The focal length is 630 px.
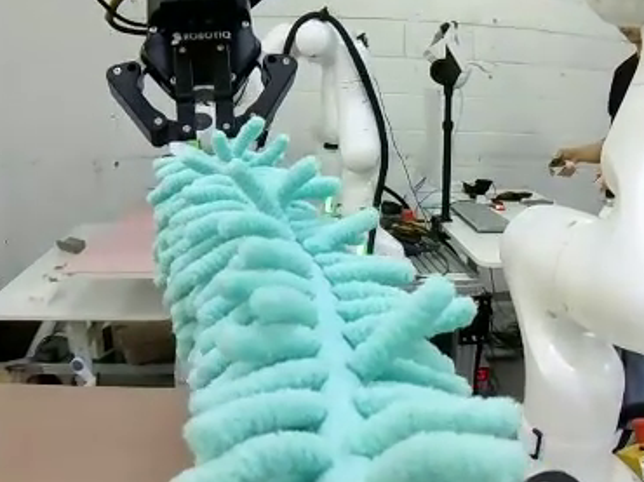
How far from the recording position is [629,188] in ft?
1.733

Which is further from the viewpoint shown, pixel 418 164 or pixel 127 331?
pixel 418 164

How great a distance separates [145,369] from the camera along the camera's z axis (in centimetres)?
228.6

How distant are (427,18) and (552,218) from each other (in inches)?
111.52

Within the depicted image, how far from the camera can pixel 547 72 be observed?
10.914 ft

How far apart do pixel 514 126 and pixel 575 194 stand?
574mm

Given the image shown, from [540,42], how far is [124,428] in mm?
3274

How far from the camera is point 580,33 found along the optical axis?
129.70 inches

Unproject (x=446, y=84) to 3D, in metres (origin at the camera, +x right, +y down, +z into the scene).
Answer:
(0.426, -0.535, 2.073)

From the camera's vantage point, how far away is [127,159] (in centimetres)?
319.1

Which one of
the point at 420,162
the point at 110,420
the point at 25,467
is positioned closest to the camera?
the point at 25,467

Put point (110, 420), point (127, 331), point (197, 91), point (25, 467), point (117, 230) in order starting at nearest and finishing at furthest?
point (197, 91) < point (25, 467) < point (110, 420) < point (117, 230) < point (127, 331)

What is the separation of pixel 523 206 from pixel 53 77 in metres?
2.413

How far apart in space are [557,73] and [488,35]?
0.475 meters

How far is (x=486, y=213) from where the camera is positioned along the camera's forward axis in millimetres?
2205

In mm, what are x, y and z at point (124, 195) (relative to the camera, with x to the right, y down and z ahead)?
(-1052, -246, 3232)

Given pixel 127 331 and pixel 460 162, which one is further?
pixel 460 162

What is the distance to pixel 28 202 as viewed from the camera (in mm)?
3178

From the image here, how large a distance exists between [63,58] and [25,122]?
1.325 feet

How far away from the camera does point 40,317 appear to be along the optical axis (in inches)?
62.87

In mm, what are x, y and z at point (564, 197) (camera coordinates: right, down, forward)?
(1428, -262, 3507)

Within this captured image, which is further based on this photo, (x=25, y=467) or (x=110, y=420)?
(x=110, y=420)

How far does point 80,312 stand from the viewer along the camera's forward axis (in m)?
1.640
